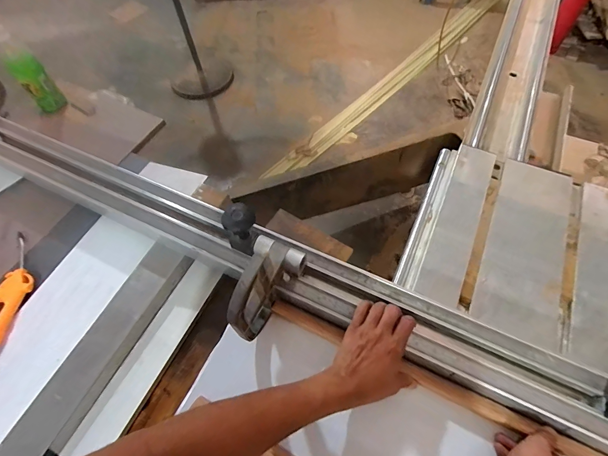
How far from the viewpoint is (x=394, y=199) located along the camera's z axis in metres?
1.61

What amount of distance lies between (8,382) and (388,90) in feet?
6.71

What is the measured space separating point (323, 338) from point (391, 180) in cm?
101.5

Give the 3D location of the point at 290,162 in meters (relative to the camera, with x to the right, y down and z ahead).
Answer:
(-0.069, -0.344, 1.777)

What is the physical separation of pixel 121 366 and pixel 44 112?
70.9 cm

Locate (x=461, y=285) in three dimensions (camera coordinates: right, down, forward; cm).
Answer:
(27.0, 9.8, 58.9)

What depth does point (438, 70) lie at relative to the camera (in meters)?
2.07

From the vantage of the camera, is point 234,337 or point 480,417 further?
point 234,337

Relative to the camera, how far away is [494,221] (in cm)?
64.8

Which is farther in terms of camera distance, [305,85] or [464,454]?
[305,85]

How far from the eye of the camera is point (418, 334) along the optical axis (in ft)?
1.62

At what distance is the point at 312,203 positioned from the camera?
1337 mm

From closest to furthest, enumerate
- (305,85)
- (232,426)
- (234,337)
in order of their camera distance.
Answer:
(232,426) < (234,337) < (305,85)

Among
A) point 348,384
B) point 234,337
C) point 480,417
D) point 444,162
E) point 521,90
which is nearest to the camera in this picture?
point 348,384

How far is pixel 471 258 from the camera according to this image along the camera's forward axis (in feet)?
2.01

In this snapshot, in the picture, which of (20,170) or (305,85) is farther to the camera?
(305,85)

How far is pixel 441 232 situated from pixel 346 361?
319 millimetres

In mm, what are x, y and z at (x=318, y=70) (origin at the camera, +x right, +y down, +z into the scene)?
(89, -983, 2100)

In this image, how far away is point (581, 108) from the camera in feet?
6.65

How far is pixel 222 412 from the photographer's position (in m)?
0.34

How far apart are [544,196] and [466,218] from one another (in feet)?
0.57

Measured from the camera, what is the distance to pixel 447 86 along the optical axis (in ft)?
6.60

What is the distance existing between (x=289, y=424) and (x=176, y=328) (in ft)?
0.95
